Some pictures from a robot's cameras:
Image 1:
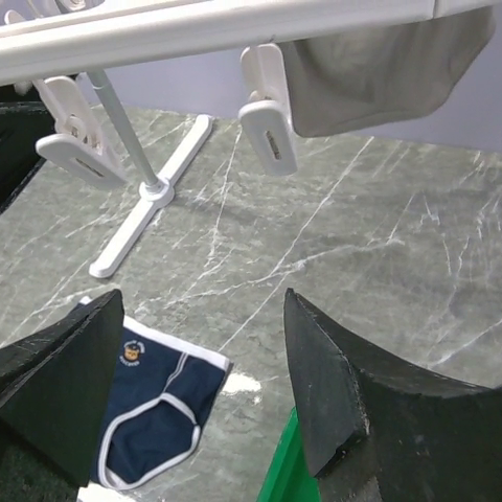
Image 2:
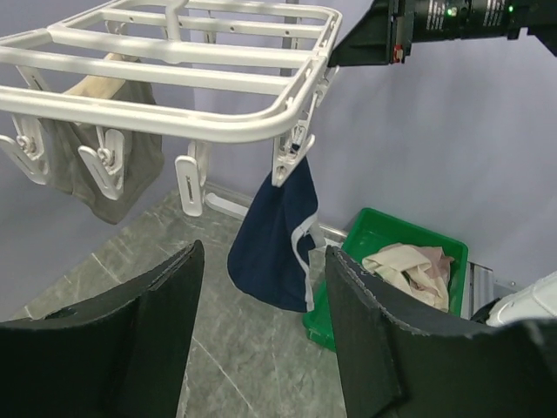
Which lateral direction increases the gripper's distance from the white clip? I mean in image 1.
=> right
